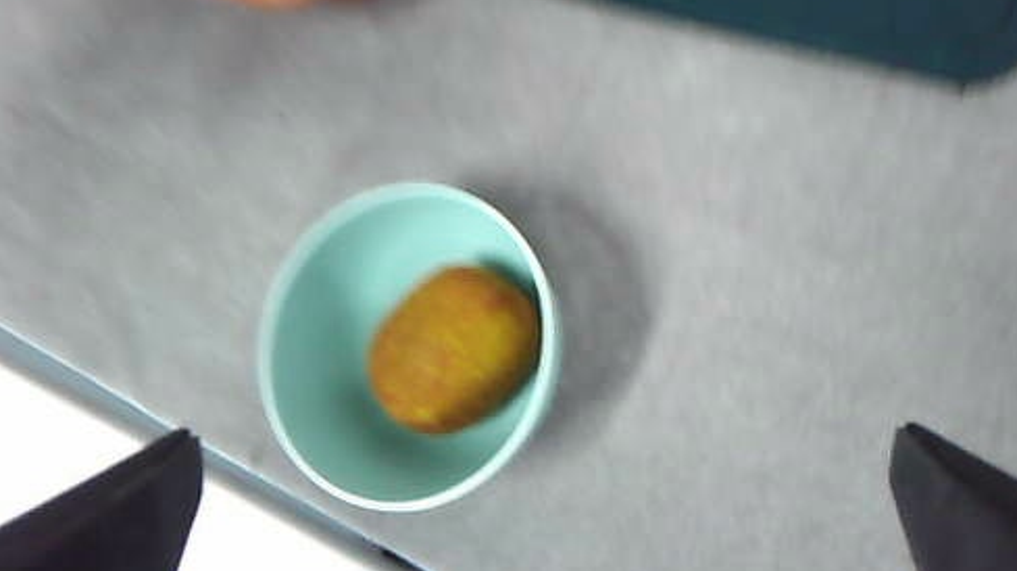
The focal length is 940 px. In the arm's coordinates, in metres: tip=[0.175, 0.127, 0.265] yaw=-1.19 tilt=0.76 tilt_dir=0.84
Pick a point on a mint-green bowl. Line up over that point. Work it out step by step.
Mint-green bowl: pixel (311, 361)
Going straight down, the gripper lands at: (806, 496)
Offset right in the image ≈ -0.183 m
Offset up in the image ≈ 0.051 m
Image right, in the arm's axes = (cos(yaw), sin(yaw)) = (cos(-1.19), sin(-1.19)) = (0.372, -0.928)
Image up, in the arm's axes = (-sin(yaw), cos(yaw)) = (0.928, 0.372)
Move = offset right × image right + offset up × image up = -0.183 × (0.372, -0.928) + 0.051 × (0.928, 0.372) = (-0.021, 0.189) m
Goal = tip + move = (0.175, 0.127) + (-0.021, 0.189) = (0.154, 0.316) m
Length of the move = √((-0.021)² + 0.189²) = 0.190 m
Already lined up (within 0.02 m)? 0.190 ≥ 0.02, so no
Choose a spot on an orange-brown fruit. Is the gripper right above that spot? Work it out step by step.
Orange-brown fruit: pixel (457, 346)
Going straight down, the gripper lands at: (806, 496)
Offset right in the image ≈ -0.116 m
Offset up in the image ≈ 0.052 m
Image right, in the arm's axes = (cos(yaw), sin(yaw)) = (cos(-1.19), sin(-1.19)) = (0.372, -0.928)
Image up, in the arm's axes = (-sin(yaw), cos(yaw)) = (0.928, 0.372)
Move = offset right × image right + offset up × image up = -0.116 × (0.372, -0.928) + 0.052 × (0.928, 0.372) = (0.005, 0.127) m
Goal = tip + move = (0.175, 0.127) + (0.005, 0.127) = (0.180, 0.254) m
Length of the move = √(0.005² + 0.127²) = 0.127 m
Lined up (within 0.02 m)? 0.127 ≥ 0.02, so no
